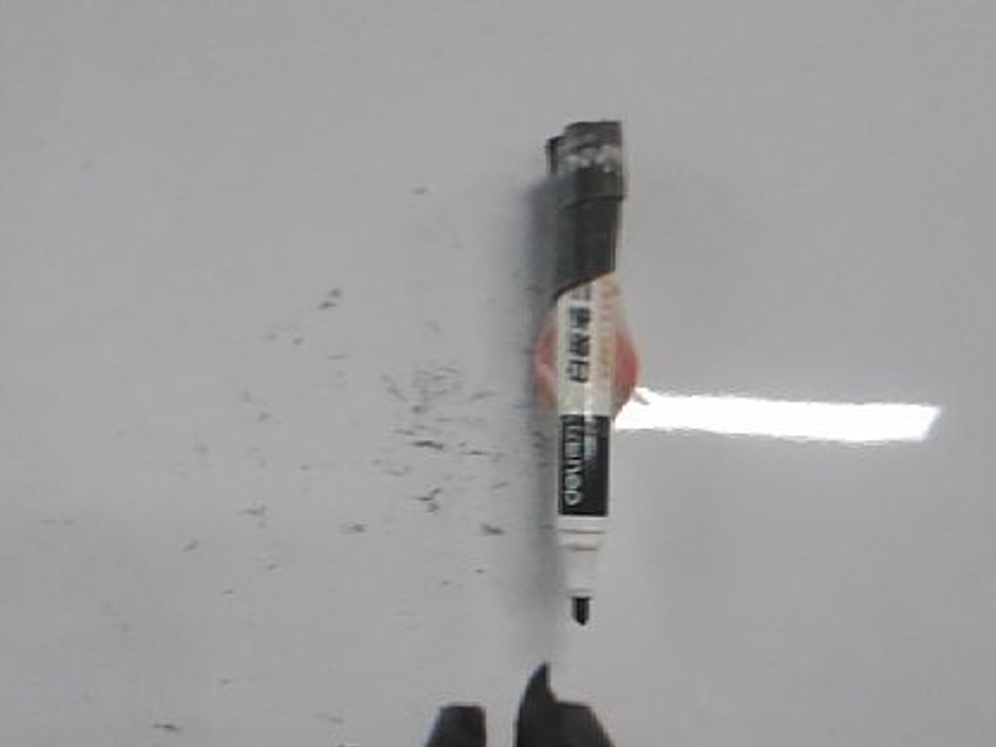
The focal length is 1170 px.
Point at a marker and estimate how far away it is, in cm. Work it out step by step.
Position in the image: (585, 156)
Endpoints: (584, 123), (596, 563)
Span in the image = √((596 − 584)² + (563 − 123)²) = 440 px
Actual span ≈ 11.8 cm
Depth = focal length × actual span / span in the image = 1170 × 11.8 / 440 = 31.4 cm
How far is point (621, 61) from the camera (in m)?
0.339
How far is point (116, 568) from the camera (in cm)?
34.0
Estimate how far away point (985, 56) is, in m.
0.343
